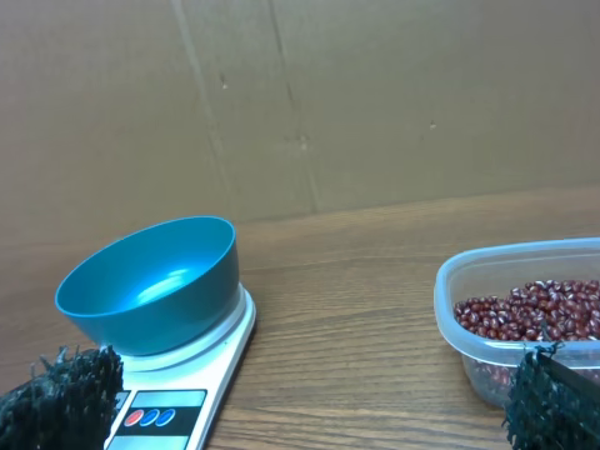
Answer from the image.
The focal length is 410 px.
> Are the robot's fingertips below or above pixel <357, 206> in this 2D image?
Below
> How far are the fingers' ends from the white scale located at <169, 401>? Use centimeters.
28 centimeters
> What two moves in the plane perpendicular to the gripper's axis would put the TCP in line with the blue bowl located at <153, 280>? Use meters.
Left by 0.19 meters; down by 0.17 meters
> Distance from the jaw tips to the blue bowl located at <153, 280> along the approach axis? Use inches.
12 inches
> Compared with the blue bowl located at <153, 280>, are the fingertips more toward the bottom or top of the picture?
Bottom
